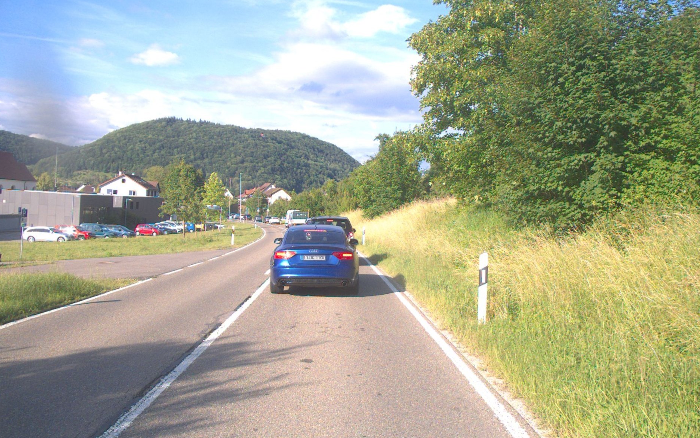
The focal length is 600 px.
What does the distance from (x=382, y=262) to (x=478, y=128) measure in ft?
19.2

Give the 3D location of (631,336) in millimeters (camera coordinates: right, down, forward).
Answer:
(2982, 1194, 6383)

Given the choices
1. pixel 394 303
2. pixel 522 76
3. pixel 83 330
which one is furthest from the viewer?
pixel 522 76

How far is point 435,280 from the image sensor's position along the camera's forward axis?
45.2ft

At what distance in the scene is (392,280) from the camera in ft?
51.1

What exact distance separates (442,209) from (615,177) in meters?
24.4

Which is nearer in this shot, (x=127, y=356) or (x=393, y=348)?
(x=127, y=356)

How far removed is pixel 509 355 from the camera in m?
6.50

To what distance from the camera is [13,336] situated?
24.9 ft

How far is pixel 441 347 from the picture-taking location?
7.35m

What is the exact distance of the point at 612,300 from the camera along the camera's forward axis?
798 cm

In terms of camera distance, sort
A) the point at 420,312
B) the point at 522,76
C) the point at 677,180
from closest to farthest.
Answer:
1. the point at 420,312
2. the point at 677,180
3. the point at 522,76

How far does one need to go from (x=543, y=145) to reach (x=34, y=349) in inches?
552

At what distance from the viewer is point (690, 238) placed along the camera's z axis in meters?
9.40

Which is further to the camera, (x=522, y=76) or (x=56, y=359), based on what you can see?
(x=522, y=76)

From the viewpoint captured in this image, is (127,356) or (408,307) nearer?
(127,356)

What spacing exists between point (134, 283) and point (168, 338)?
288 inches

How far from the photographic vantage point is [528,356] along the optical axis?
6.27 meters

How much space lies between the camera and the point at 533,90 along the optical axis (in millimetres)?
17072

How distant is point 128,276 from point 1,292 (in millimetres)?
6790

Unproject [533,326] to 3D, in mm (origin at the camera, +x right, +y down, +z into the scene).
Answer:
(2358, 1317, 7730)

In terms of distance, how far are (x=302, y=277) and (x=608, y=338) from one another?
589 centimetres

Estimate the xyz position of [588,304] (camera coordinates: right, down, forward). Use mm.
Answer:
(3435, 1178, 8667)
